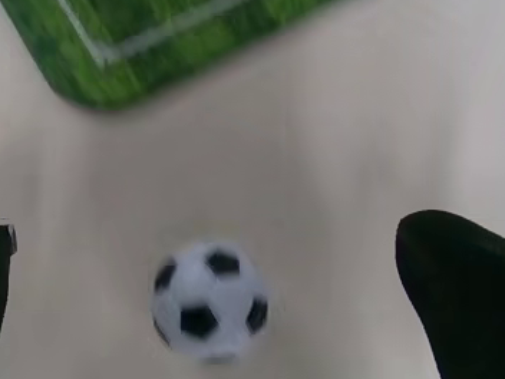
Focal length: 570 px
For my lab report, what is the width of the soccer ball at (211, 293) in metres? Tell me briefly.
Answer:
Probably around 0.023 m.
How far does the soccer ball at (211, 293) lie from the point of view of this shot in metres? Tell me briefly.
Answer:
Roughly 0.108 m from the viewpoint.
